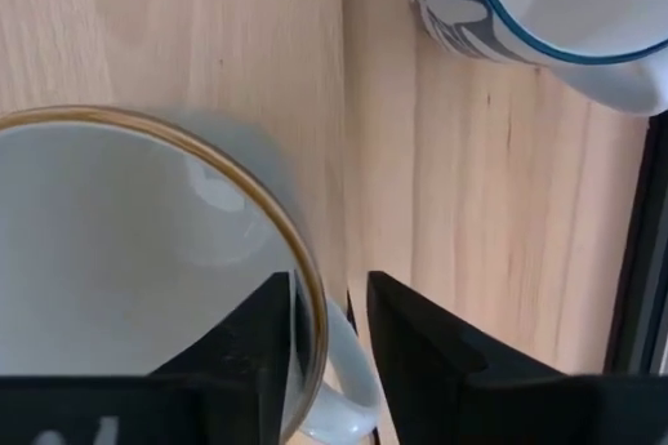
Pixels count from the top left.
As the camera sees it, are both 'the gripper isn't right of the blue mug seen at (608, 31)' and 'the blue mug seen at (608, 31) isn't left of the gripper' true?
yes
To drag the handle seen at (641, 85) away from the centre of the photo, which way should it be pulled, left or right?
right
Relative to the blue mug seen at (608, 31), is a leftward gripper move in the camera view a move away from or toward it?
away from
